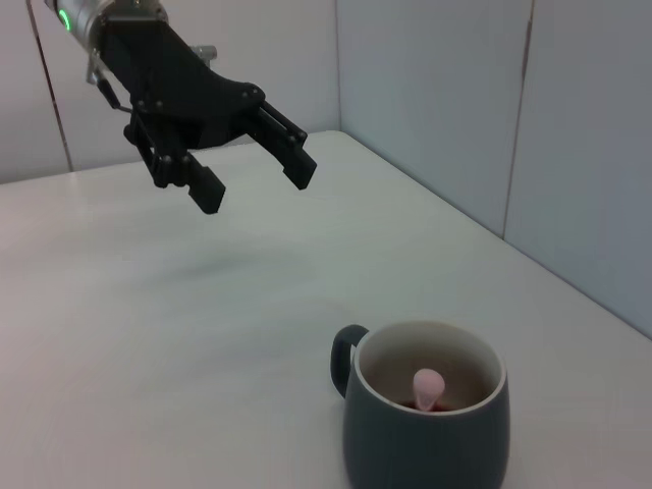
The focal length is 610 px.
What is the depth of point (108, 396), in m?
0.434
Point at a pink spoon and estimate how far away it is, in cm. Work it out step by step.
Location: (429, 384)
Endpoints: (414, 390), (443, 390)
Span in the image = 443 - 414 = 29 px
Actual span: about 1.7 cm
Depth = focal length * actual span / span in the image = 610 * 1.7 / 29 = 35.8 cm
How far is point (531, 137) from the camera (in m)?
0.549
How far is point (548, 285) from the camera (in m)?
0.544
